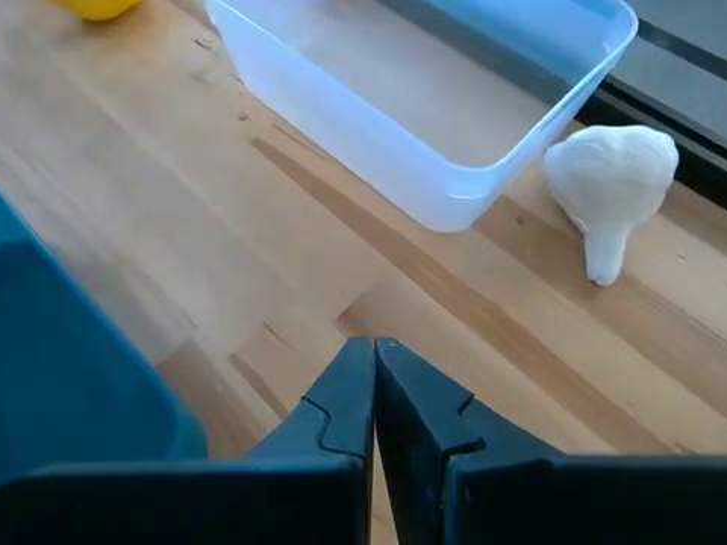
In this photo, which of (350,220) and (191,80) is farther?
(191,80)

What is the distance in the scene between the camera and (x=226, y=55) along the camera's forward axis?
310 millimetres

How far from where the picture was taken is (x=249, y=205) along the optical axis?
0.858ft

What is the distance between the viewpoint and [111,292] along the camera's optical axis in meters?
0.239

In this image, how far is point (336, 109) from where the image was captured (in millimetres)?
228

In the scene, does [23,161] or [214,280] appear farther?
[23,161]

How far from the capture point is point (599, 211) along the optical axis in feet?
0.755

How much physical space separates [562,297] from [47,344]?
24.7 cm

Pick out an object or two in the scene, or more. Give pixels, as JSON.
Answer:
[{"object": "clear basket", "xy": [447, 91]}]

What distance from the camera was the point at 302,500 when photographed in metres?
0.034

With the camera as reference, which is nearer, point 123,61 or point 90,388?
point 90,388

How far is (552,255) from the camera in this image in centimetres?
24.9

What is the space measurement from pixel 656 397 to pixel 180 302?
0.221 metres

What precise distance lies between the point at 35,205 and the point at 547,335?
0.276 m

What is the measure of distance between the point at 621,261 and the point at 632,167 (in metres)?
0.046

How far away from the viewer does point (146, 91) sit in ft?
0.973

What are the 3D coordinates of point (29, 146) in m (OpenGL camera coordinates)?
(-0.198, 0.075, -0.278)

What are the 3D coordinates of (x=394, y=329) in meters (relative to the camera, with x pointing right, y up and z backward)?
(0.014, -0.027, -0.233)
